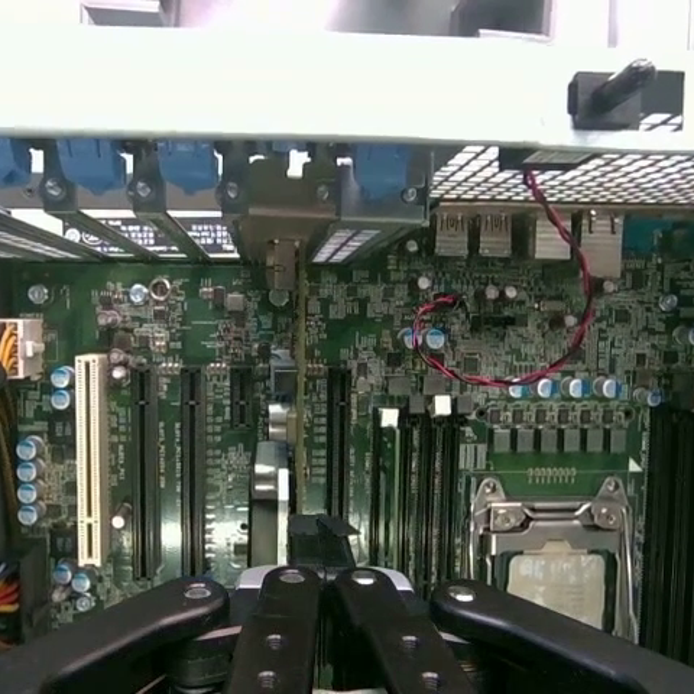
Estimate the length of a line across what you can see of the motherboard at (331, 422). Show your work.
Physical span: about 27.3 cm
Edge pixels: (19, 416), (651, 429)
Span in pixels = sqrt((651 - 19)^2 + (429 - 416)^2) = 632 px
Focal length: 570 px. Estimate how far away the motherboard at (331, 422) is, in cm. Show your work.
Depth = focal length * physical span / span in pixels = 570 * 27.3 / 632 = 24.6 cm
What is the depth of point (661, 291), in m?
0.248
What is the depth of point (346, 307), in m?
0.242
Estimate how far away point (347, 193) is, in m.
0.130
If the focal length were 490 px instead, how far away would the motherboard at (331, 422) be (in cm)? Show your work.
Depth = focal length * physical span / span in pixels = 490 * 27.3 / 632 = 21.2 cm
